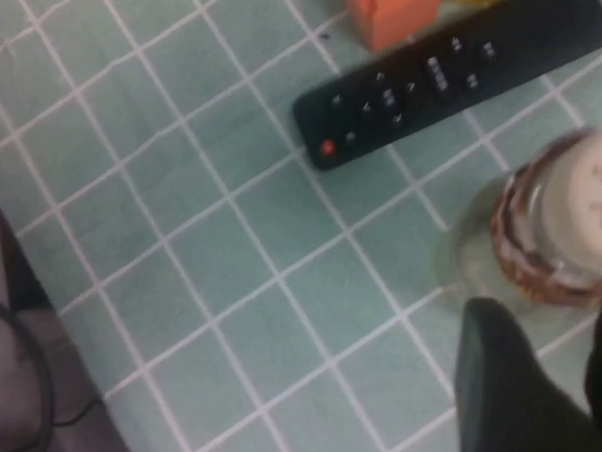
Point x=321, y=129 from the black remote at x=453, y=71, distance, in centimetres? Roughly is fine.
7 centimeters

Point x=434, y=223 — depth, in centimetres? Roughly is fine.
33 centimeters

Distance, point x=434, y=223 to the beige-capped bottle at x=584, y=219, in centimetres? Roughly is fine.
18 centimeters

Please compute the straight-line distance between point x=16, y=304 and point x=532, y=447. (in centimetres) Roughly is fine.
33 centimeters

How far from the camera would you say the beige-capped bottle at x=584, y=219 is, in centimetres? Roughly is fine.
15 centimeters

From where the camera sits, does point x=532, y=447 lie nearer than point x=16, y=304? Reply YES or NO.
YES

